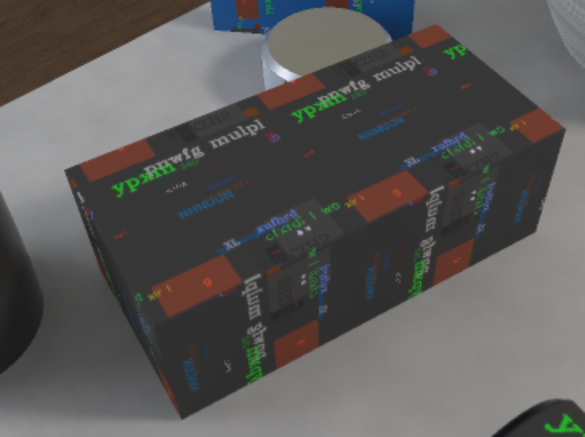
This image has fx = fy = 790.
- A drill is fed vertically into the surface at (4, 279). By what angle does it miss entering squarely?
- 89°
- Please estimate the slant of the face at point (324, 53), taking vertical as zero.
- 90°
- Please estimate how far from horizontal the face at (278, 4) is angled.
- 90°
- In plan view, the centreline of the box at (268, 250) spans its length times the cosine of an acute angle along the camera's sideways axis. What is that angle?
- 30°
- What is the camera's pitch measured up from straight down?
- 42°
